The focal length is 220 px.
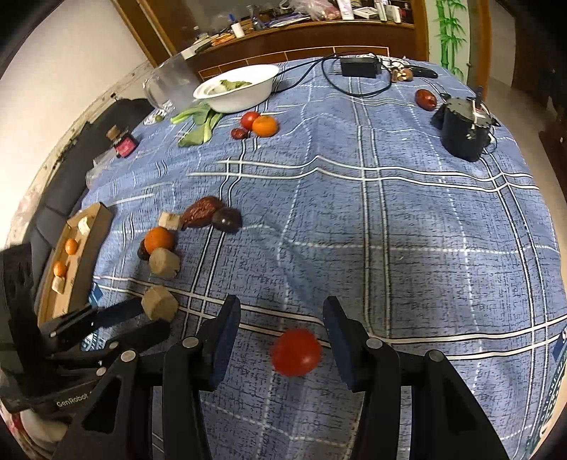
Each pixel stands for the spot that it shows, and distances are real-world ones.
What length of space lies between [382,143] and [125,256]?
0.35 m

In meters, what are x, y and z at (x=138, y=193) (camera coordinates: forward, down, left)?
(0.296, -0.084, 0.233)

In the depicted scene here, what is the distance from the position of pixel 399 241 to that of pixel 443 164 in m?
0.11

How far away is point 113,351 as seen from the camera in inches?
3.69

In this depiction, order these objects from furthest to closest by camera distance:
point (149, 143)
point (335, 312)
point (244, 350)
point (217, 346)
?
point (149, 143) > point (244, 350) > point (335, 312) > point (217, 346)

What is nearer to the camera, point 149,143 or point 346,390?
point 346,390

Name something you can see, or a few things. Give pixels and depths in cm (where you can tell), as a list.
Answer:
- cardboard tray (84,262)
- small red tomato (296,351): 11.2 cm

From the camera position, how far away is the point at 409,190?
6.56 inches

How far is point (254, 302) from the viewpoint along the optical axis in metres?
0.16

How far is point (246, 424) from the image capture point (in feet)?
0.38

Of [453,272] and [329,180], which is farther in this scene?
[329,180]

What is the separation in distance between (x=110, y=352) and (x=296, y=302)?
0.13 m

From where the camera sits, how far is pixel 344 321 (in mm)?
94

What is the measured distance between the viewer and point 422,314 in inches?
4.75

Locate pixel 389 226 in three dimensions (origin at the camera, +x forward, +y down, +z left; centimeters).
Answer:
(15.9, -1.4, -8.8)

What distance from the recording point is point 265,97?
300mm

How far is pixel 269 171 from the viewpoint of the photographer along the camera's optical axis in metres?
0.22

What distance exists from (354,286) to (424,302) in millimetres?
54
